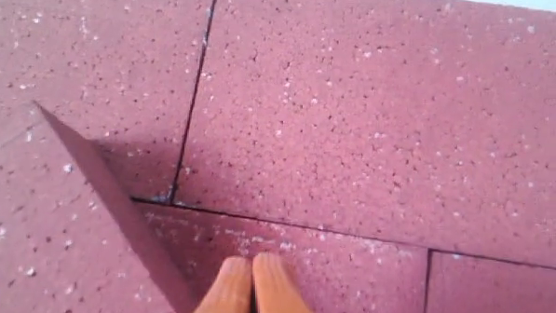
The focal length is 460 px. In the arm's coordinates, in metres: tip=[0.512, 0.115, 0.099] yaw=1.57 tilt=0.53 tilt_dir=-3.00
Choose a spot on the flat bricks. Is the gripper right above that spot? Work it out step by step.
Flat bricks: at (379, 123)
Going straight down, the gripper lands at: (265, 274)
Offset right in the picture ≈ 0.050 m
Offset up in the picture ≈ 0.067 m
Picture right, in the arm's axes = (cos(yaw), sin(yaw)) = (cos(1.57), sin(1.57)) = (0.001, 1.000)
Picture up, in the arm's axes = (-sin(yaw), cos(yaw)) = (-1.000, 0.001)
Move = offset right · picture right + offset up · picture up = 0.050 · (0.001, 1.000) + 0.067 · (-1.000, 0.001) = (-0.067, 0.050) m
Goal = tip + move = (0.512, 0.115) + (-0.067, 0.050) = (0.445, 0.165) m
Length of the move = √((-0.067)² + 0.050²) = 0.084 m
Lined up (within 0.02 m)? 0.084 ≥ 0.02, so no
